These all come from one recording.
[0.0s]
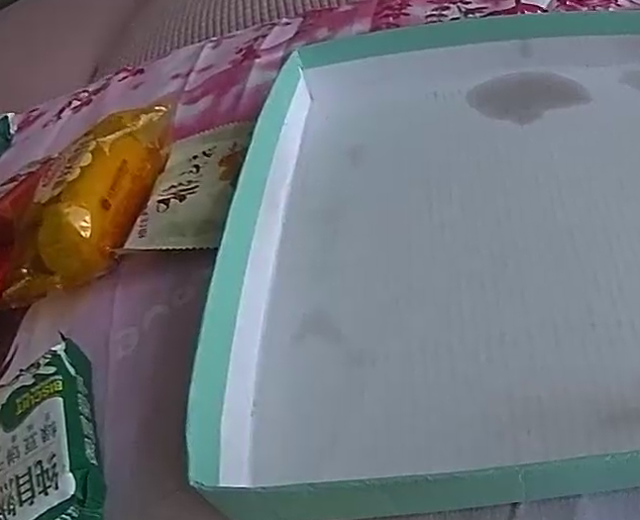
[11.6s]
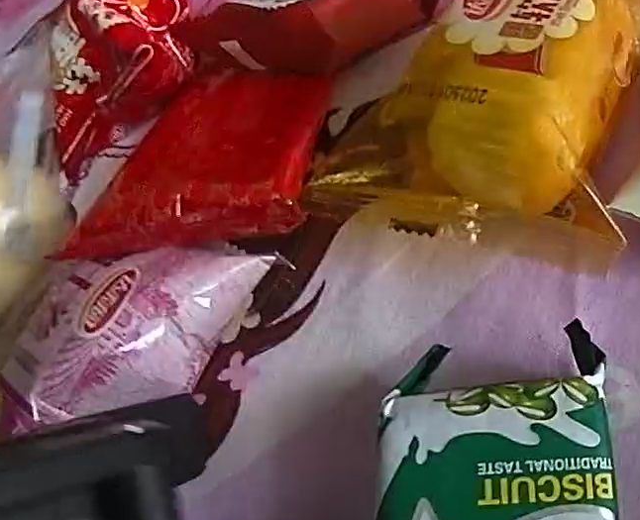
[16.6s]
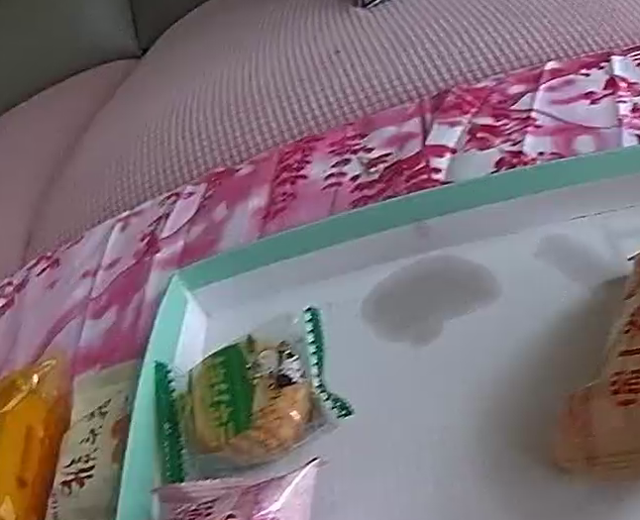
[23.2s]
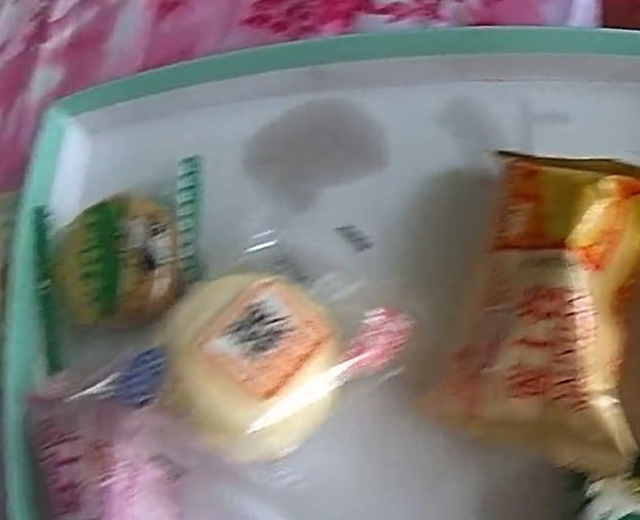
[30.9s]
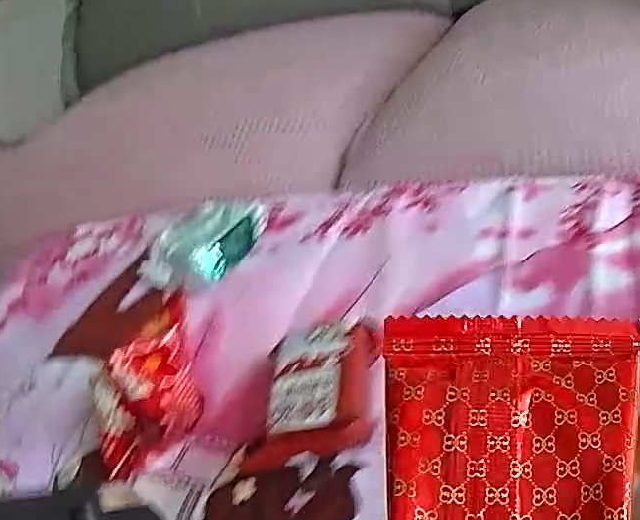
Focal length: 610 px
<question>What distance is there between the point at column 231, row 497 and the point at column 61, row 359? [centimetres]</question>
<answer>roughly 18.1 centimeters</answer>
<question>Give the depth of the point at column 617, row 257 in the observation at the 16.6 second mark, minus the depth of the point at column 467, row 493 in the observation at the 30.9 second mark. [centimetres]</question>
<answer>13.1 centimeters</answer>
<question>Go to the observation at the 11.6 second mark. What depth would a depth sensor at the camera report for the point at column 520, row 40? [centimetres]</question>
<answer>roughly 11.9 centimeters</answer>
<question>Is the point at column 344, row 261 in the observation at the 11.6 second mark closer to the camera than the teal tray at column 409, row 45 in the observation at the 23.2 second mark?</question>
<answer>yes</answer>
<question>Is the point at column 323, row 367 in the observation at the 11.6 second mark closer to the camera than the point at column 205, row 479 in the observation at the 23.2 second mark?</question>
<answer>yes</answer>
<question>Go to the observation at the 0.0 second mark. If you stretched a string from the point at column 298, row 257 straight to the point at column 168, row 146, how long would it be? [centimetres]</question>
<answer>roughly 12.0 centimeters</answer>
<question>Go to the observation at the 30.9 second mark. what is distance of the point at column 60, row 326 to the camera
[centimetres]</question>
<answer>roughly 40.7 centimeters</answer>
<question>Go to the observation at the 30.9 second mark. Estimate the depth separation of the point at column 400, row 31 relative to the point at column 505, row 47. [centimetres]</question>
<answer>roughly 24.6 centimeters</answer>
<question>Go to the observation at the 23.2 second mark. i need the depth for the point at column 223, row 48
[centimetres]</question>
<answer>roughly 26.4 centimeters</answer>
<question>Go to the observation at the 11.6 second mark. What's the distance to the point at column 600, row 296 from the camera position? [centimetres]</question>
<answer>roughly 12.6 centimeters</answer>
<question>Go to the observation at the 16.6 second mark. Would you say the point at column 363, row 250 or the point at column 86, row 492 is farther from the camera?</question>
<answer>the point at column 363, row 250</answer>
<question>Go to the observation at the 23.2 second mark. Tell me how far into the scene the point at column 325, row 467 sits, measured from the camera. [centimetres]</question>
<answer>roughly 20.0 centimeters</answer>
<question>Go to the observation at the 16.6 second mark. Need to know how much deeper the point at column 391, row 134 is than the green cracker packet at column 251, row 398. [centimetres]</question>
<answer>roughly 14.6 centimeters</answer>
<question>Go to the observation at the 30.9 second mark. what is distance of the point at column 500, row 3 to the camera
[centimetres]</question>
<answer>roughly 78.5 centimeters</answer>
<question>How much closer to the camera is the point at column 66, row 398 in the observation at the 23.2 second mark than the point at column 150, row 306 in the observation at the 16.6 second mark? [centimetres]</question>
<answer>12.2 centimeters</answer>
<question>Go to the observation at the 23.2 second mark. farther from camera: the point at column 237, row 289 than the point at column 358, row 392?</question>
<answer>no</answer>
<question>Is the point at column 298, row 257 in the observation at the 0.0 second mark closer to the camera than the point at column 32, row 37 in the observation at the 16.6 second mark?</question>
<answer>yes</answer>
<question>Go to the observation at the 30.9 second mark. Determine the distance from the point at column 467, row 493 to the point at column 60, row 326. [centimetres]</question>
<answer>roughly 37.6 centimeters</answer>
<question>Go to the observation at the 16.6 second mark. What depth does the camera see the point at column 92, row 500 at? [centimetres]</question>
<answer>roughly 22.4 centimeters</answer>
